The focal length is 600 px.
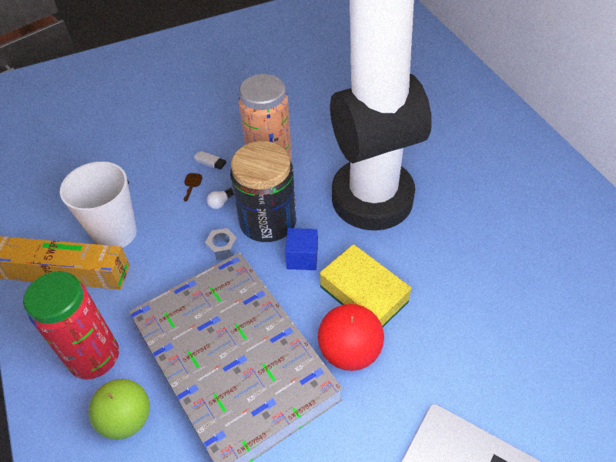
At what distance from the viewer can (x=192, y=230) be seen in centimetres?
87.6

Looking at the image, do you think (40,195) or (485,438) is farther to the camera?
(40,195)

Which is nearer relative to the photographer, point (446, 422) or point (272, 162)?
point (446, 422)

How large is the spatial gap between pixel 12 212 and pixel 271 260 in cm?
40.8

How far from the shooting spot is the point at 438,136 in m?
0.985

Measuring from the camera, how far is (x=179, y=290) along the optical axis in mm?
771

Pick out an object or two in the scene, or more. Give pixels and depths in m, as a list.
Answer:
- jar [263,191]: 0.772 m
- book [236,361]: 0.707 m
- cup [96,192]: 0.851 m

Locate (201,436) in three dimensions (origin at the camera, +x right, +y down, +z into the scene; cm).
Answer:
(-11.6, 22.4, 65.4)

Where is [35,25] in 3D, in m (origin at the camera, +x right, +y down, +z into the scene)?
(-0.929, -0.703, 2.048)

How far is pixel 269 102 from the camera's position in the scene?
0.825 metres

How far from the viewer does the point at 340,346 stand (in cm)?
68.5

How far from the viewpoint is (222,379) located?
693 mm

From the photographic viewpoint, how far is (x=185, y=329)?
73.6 cm

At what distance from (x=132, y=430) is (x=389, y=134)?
456 mm

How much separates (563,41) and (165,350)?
72.5 cm

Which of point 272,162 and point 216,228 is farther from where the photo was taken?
point 216,228

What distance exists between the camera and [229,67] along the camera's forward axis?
1.114 meters

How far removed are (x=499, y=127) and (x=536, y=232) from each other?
22.2 centimetres
